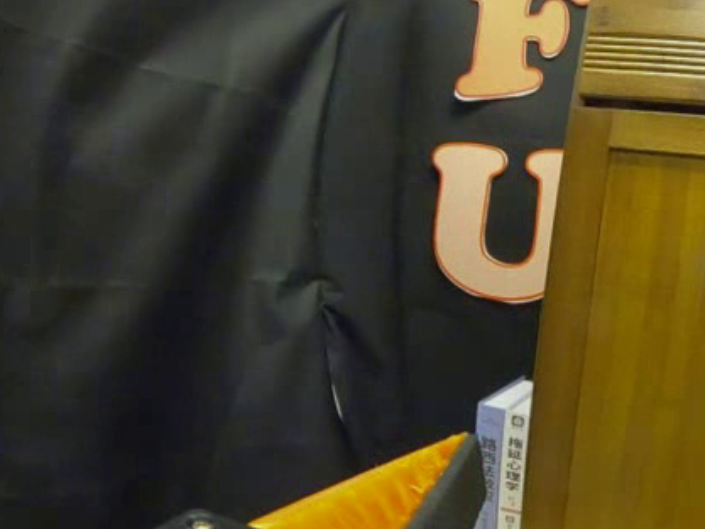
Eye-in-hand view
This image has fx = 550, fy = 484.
Query: Could you figure out which of point (467,271) and point (604,139) is farther away?
Result: point (467,271)
Query: What distance is point (579,499) from the camera at?
Result: about 37.1 cm
Query: Estimate the distance between the camera and point (524,122).
Result: about 89.2 cm
Query: Can you measure point (604,139) to point (524,122)?
Result: about 59.8 cm
